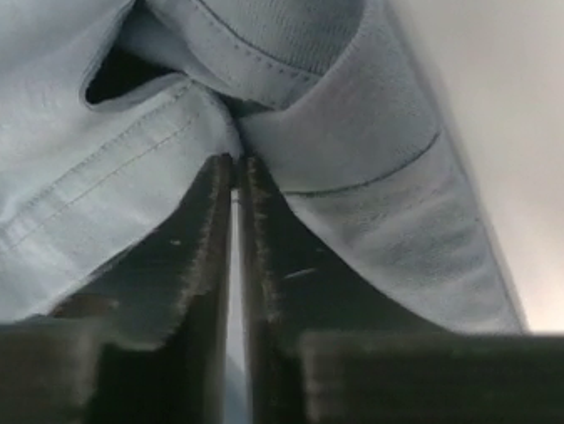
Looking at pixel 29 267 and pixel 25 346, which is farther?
pixel 29 267

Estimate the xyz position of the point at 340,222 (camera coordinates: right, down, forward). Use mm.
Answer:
(12, 2, 141)

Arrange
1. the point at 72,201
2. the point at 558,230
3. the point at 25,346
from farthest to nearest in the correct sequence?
the point at 72,201 → the point at 558,230 → the point at 25,346

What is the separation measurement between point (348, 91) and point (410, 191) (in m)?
0.025

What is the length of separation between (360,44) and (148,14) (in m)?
0.050

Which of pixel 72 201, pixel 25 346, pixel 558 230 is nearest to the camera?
pixel 25 346

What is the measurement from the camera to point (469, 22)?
11.2 cm

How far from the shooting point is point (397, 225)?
138mm

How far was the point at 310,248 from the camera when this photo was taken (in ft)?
0.323

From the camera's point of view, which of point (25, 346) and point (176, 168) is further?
point (176, 168)

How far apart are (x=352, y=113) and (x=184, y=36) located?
39mm

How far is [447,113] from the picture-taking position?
0.403 ft

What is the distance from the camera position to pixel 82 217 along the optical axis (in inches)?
6.67

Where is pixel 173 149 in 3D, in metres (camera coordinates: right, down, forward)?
(-0.025, -0.014, 0.148)

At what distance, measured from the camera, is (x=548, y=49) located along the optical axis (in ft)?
0.357

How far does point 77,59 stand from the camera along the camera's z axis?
13.9cm

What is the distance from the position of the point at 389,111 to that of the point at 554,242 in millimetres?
40

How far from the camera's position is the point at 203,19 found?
129 mm

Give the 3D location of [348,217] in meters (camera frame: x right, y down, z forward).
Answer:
(0.014, 0.001, 0.140)

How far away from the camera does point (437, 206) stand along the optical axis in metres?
0.134

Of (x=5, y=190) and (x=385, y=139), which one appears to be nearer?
(x=385, y=139)

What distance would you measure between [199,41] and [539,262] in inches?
3.15
